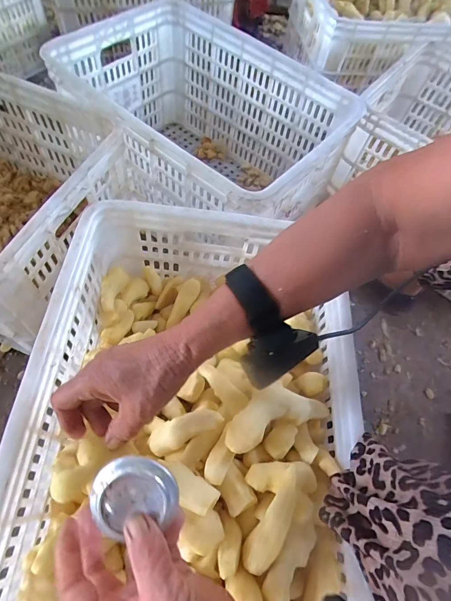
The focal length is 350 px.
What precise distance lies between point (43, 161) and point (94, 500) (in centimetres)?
69.9

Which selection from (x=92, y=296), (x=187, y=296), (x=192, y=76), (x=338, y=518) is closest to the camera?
(x=338, y=518)

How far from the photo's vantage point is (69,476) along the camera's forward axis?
29.2cm

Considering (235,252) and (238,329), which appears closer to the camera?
(238,329)

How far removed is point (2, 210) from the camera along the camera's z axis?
2.323 ft

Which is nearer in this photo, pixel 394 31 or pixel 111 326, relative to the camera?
pixel 111 326

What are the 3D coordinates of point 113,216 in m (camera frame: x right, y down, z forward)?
(-0.159, -0.118, 0.489)

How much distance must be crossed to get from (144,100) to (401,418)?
0.946 metres

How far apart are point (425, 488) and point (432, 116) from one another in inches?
40.23

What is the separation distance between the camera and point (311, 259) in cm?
29.2

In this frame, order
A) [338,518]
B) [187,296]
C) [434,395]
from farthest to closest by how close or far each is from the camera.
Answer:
[434,395] → [187,296] → [338,518]

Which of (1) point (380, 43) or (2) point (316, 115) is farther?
(1) point (380, 43)

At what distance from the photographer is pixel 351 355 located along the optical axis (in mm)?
403

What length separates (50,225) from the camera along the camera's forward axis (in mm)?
474

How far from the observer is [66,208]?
1.627 feet

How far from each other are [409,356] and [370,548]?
576 mm

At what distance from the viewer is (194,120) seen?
0.967 metres

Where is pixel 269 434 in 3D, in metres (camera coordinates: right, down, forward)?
(0.049, 0.150, 0.386)

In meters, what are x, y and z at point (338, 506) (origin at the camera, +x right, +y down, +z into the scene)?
(0.100, 0.183, 0.307)

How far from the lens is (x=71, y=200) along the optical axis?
0.505 m

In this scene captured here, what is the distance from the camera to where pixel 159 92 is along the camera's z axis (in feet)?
3.015

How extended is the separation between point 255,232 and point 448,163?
0.290 meters

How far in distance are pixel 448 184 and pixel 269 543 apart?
33.6 cm
